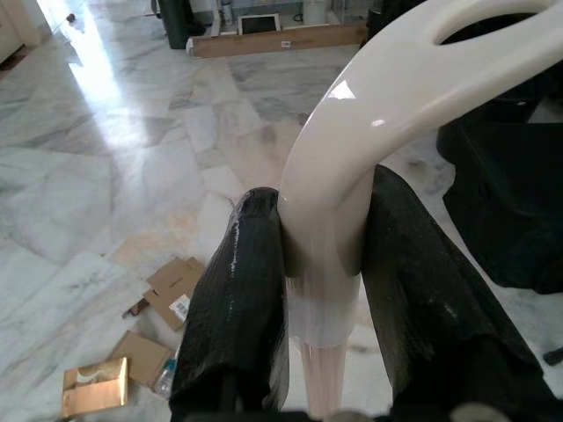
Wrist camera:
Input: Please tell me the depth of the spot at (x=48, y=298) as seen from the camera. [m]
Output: About 0.897m
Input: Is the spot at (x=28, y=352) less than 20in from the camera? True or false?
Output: False
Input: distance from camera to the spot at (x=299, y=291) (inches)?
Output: About 3.5in
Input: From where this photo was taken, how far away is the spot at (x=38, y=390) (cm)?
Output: About 74.2cm
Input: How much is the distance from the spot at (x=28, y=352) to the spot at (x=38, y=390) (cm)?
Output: About 10.4cm
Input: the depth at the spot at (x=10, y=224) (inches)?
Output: About 43.0in
